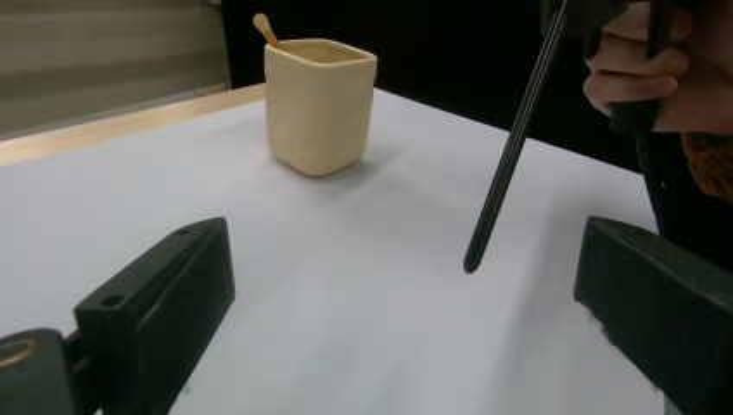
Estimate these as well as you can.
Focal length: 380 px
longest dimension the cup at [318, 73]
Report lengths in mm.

139 mm

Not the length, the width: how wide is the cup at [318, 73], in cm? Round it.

10 cm

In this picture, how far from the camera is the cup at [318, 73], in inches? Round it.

12 in

